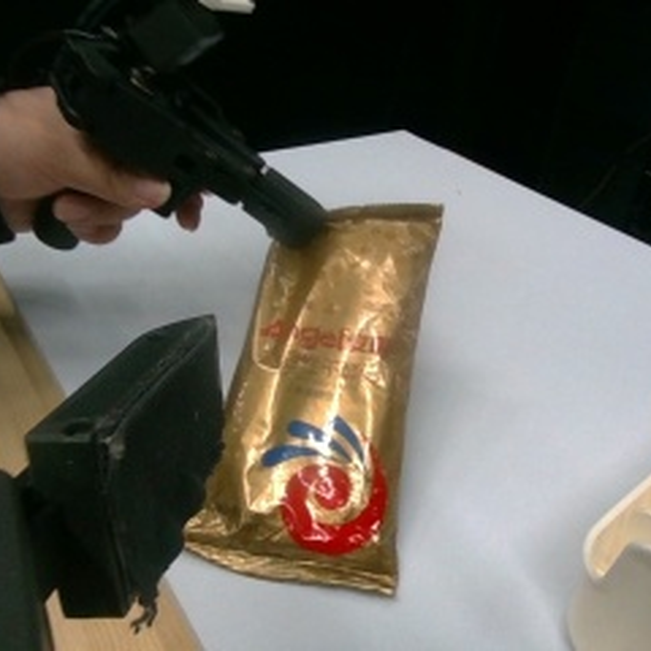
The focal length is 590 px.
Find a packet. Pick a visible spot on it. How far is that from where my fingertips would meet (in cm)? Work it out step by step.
Where the fingertips would meet: pixel (433, 359), depth ≈ 11.2 cm
Packet: pixel (294, 522), depth ≈ 24.8 cm
Ahead = object depth - fingertip depth = 24.8 - 11.2 = 13.6 cm
Right of the fingertips ≈ -4.8 cm
Down from the fingertips ≈ 7.7 cm
Straight-line distance = √(ahead² + right² + down²) = √(13.6² + (-4.8)² + 7.7²) = 16.3 cm
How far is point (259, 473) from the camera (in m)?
0.260
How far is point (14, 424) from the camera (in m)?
0.322
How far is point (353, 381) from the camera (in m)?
0.278
